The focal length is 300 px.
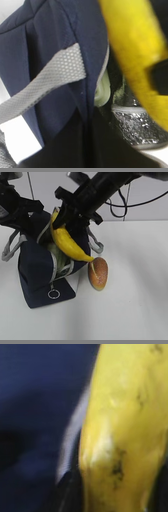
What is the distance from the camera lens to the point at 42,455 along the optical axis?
178mm

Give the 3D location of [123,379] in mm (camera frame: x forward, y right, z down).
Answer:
(106, 14, -17)

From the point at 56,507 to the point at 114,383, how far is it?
0.155ft

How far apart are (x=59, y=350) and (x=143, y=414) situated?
71 millimetres

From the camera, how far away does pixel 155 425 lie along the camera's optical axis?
10.5cm

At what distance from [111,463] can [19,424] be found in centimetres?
8.3

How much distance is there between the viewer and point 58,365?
6.33 inches

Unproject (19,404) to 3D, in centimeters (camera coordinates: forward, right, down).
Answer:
(17.5, -3.6, -1.3)

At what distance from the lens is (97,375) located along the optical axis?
0.111 metres

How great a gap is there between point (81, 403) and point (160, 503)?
79 millimetres

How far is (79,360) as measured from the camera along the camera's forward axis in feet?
0.511

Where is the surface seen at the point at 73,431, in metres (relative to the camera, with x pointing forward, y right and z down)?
(0.168, -0.005, 0.002)

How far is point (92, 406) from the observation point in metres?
0.113

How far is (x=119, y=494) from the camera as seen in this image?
0.359 feet

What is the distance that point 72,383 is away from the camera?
0.162 m

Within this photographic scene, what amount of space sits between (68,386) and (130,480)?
0.073m

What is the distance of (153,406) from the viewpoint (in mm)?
104

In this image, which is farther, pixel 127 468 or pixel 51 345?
pixel 51 345

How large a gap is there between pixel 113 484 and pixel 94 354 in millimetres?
72

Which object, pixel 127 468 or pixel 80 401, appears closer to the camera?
pixel 127 468

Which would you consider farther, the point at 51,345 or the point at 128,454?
the point at 51,345
